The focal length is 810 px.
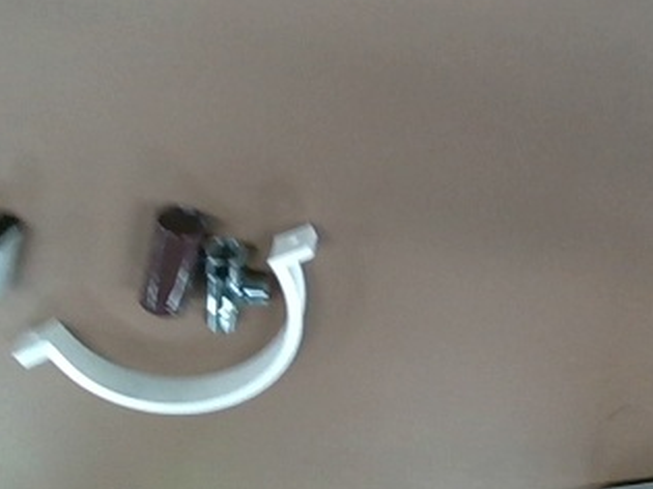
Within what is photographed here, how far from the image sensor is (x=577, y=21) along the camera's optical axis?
1.333 ft

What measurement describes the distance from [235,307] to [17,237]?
0.420 ft

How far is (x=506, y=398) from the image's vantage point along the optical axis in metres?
0.56

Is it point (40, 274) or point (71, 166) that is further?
point (40, 274)

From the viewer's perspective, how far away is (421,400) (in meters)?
0.56

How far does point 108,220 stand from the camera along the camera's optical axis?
48.2 centimetres

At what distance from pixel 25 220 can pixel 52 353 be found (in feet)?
0.28

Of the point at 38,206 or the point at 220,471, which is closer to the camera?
the point at 38,206

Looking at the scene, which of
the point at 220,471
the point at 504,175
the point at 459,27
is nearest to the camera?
the point at 459,27

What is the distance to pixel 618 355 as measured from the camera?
53.4 centimetres

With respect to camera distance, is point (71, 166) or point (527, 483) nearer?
point (71, 166)

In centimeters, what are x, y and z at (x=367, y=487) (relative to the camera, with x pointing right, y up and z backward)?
(3.2, -18.4, -61.0)

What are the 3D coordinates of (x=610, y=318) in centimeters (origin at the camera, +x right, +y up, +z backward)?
(18.9, -4.9, -51.6)

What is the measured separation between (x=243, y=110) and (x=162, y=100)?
0.138 feet

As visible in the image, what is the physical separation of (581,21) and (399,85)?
10.2cm

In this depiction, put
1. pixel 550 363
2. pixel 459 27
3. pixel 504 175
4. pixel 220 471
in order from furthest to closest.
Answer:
pixel 220 471 > pixel 550 363 > pixel 504 175 > pixel 459 27

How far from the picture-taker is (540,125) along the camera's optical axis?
0.44m

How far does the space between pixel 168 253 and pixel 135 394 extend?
0.12m

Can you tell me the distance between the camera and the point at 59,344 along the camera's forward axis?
20.31 inches

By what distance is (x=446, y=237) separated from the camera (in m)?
0.48

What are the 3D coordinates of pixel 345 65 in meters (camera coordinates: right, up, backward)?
(0.011, 0.094, -0.425)

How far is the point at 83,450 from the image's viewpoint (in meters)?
0.59

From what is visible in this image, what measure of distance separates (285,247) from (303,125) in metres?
0.07
